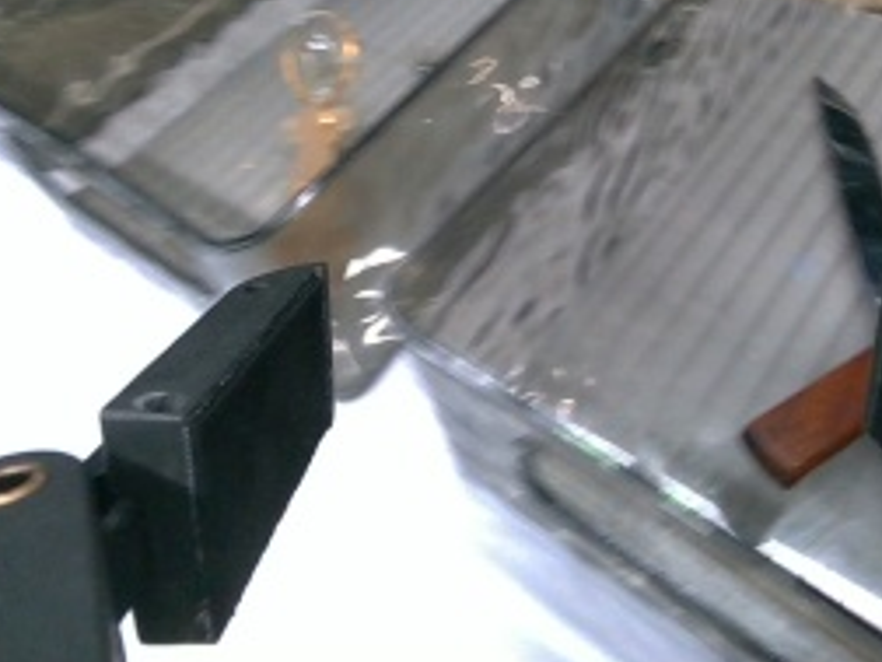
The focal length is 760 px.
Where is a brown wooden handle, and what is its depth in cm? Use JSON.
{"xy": [810, 425], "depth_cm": 17.3}
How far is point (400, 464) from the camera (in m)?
0.206
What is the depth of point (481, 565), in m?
0.188
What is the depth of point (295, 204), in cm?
16.4
